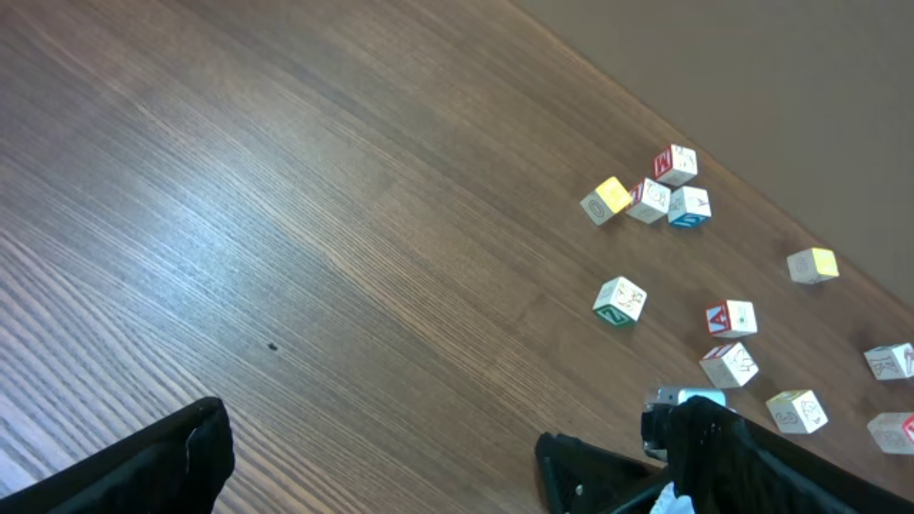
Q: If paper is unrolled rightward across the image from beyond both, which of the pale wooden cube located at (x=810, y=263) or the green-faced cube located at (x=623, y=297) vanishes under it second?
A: the pale wooden cube
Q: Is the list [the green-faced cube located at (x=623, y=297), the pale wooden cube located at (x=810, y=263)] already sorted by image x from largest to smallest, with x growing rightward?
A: no
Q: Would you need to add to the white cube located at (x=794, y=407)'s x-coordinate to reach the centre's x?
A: no
